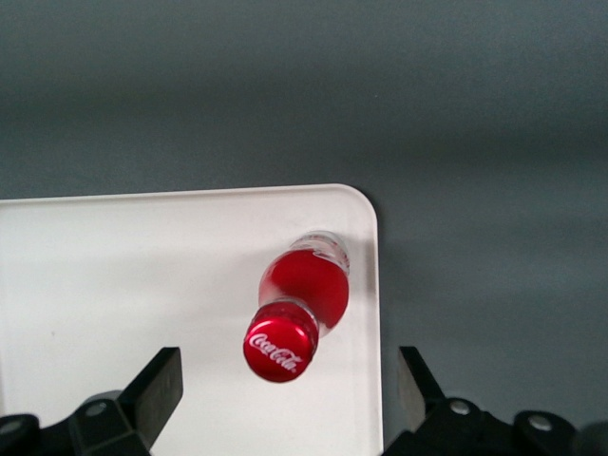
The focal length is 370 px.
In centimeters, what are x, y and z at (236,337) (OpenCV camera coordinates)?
(-6.4, 9.7, 32.6)

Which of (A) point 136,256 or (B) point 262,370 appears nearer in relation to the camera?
(B) point 262,370

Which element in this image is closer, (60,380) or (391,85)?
(391,85)

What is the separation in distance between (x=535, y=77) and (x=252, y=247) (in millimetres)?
268

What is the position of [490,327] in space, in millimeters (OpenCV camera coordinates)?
(155, 84, 309)

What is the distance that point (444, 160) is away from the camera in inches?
11.77

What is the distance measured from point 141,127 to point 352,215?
0.650 feet

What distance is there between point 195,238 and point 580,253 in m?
0.324

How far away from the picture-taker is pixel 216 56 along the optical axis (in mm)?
306

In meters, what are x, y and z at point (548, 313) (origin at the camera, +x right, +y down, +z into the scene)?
(0.201, 0.072, 0.304)

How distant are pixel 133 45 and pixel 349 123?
0.646ft

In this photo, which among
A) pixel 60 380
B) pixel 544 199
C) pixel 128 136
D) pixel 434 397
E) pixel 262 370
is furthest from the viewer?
pixel 60 380

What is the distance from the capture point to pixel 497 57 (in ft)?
0.948

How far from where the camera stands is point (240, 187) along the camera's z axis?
31.4cm

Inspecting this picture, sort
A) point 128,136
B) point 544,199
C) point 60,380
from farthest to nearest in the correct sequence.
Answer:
point 60,380, point 128,136, point 544,199

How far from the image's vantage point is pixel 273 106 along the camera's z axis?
0.306 meters

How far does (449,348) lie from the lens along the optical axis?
0.313 meters

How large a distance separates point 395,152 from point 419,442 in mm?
255

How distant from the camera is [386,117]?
0.300 metres

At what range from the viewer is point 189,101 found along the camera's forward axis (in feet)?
1.020

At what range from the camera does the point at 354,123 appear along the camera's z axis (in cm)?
30.2

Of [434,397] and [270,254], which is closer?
[434,397]

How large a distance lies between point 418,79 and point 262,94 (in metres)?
0.128
